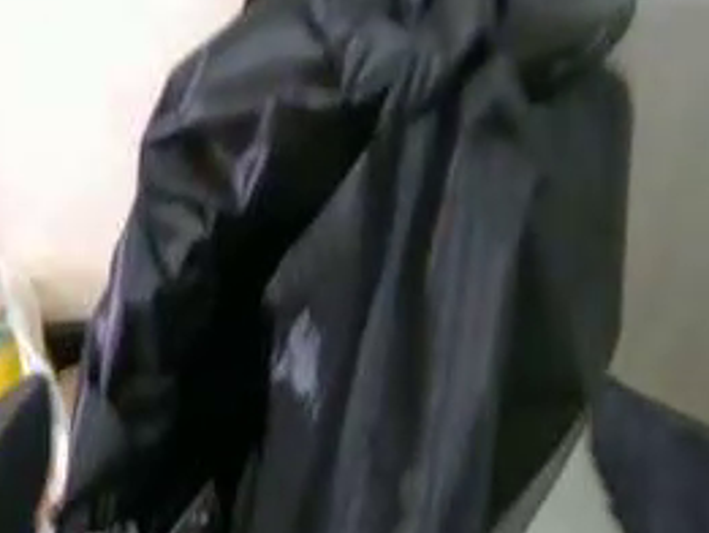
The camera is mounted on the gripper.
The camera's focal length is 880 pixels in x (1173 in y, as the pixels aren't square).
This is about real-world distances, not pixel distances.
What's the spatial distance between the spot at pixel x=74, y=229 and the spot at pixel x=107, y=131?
Best guess: 9.5 cm.
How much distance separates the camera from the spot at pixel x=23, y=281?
71.7 cm or so.
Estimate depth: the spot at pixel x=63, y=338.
74.7 cm or so.
